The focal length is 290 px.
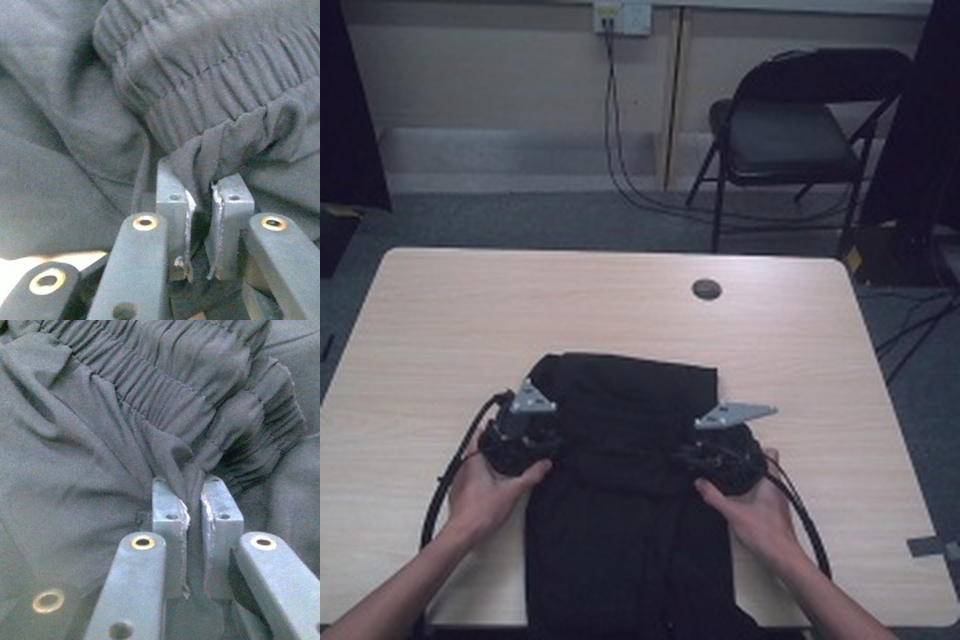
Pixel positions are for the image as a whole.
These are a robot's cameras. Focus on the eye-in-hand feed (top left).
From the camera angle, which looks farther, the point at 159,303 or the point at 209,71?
the point at 209,71

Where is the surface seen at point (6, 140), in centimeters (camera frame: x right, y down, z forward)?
(-6.3, -0.8, 12.0)

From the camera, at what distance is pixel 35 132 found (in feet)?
0.414

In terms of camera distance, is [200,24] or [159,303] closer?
[159,303]

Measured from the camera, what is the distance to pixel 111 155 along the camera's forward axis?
0.111 m

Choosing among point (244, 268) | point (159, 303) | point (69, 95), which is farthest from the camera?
point (69, 95)

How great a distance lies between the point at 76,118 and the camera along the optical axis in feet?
0.366

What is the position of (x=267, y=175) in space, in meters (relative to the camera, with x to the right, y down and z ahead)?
(0.036, 0.005, 0.096)

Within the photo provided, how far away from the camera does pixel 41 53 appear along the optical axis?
0.115 meters

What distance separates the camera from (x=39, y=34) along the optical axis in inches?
4.59

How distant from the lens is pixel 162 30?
86mm

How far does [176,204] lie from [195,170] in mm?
15

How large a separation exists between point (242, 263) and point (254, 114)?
1.71 inches

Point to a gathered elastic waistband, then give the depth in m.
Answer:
(228, 73), 0.090 m

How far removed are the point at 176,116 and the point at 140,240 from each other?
4.3cm

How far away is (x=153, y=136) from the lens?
0.349 feet

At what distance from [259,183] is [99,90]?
0.071m

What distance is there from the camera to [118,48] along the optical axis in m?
0.097
